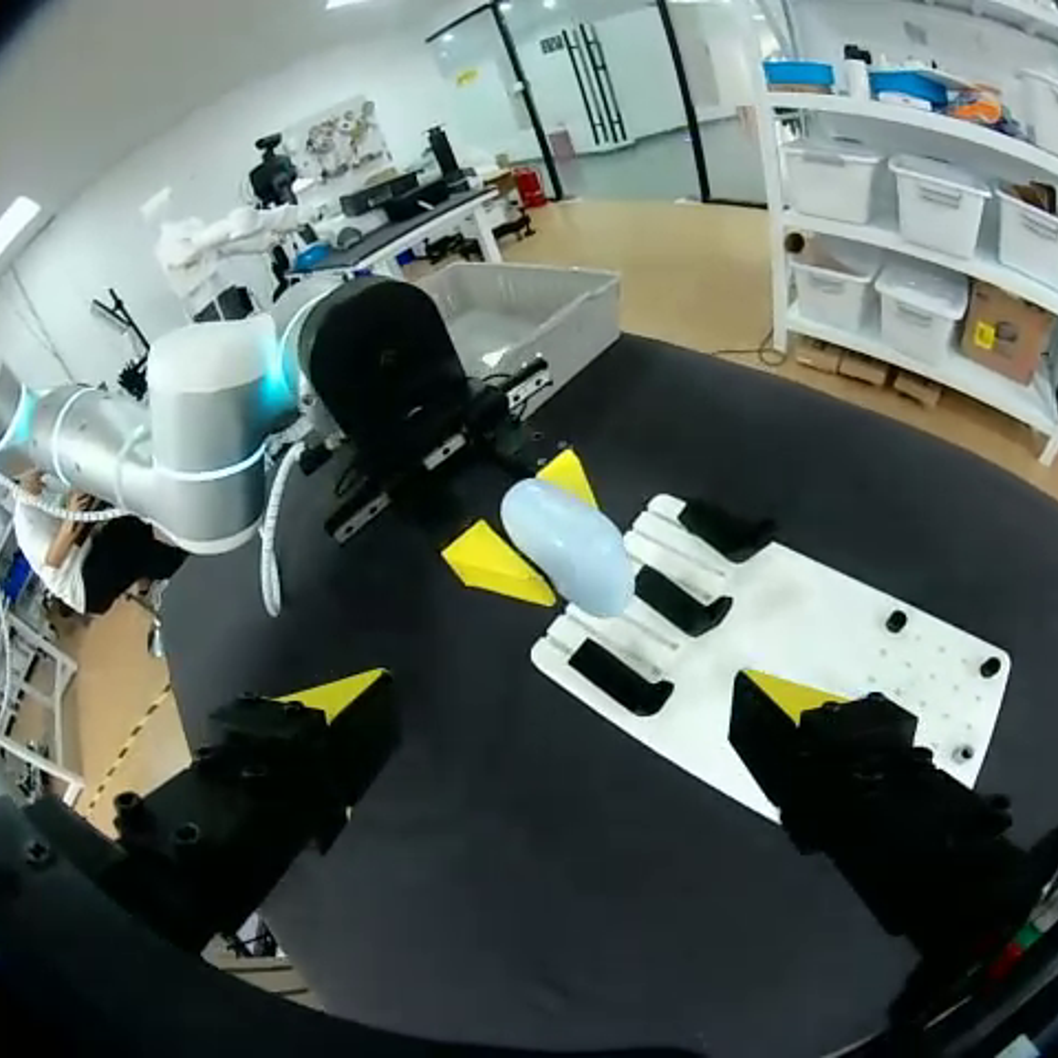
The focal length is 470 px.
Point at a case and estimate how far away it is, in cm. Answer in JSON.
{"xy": [563, 547], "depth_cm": 14.9}
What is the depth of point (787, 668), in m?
0.25
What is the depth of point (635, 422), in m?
0.42
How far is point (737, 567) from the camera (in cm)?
29.9
